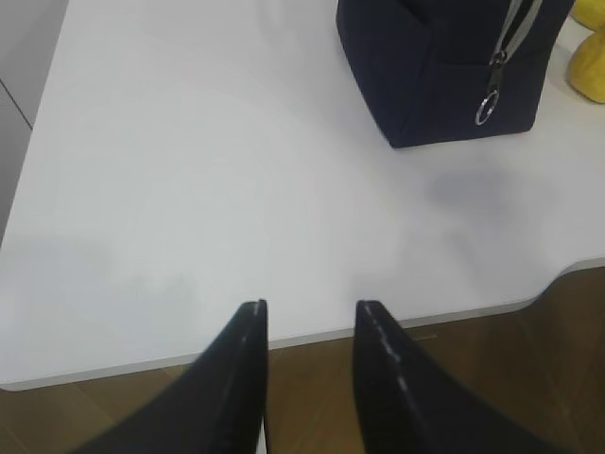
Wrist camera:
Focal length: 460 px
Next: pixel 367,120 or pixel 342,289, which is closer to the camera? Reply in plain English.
Going with pixel 342,289.
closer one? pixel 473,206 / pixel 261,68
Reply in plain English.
Going with pixel 473,206.
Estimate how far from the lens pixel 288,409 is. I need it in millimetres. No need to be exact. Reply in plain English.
Around 987 mm.
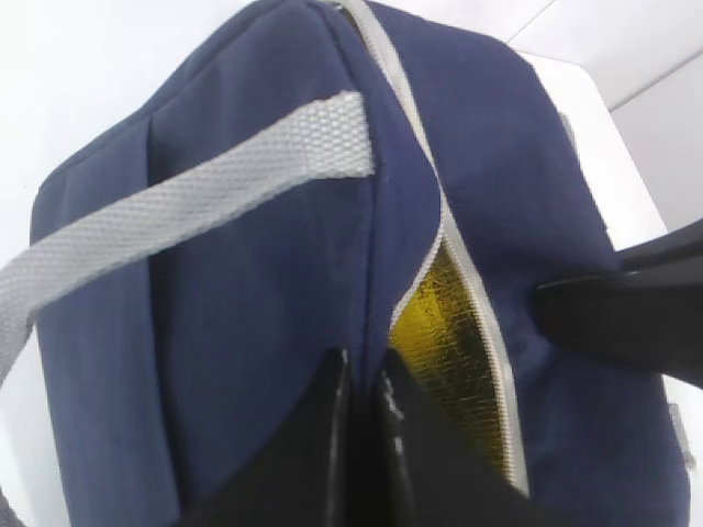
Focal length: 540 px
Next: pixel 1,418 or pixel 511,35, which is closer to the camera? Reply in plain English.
Going with pixel 1,418.
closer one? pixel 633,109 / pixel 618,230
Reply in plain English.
Going with pixel 618,230.
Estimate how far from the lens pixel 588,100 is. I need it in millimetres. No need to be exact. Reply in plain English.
Around 790 mm.
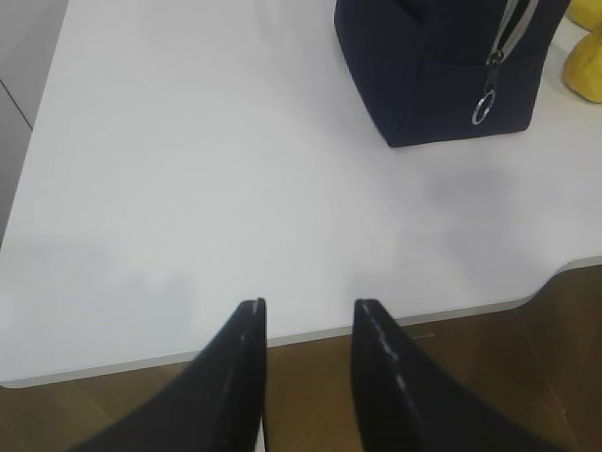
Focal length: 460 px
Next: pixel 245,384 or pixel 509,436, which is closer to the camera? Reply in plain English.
Going with pixel 509,436.
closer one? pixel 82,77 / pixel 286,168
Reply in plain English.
Going with pixel 286,168.
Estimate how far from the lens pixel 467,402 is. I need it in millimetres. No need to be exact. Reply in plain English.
Around 74 mm.
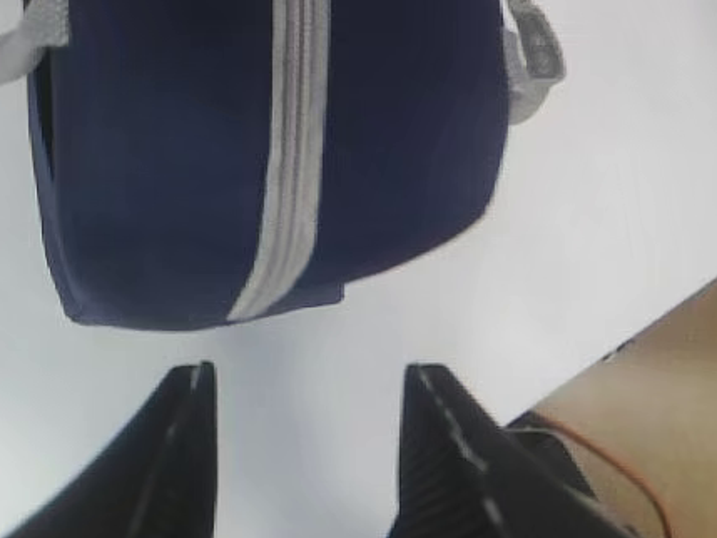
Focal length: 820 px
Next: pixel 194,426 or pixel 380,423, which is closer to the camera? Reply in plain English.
Going with pixel 194,426.
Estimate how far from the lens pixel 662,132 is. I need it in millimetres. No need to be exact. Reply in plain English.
Around 487 mm.
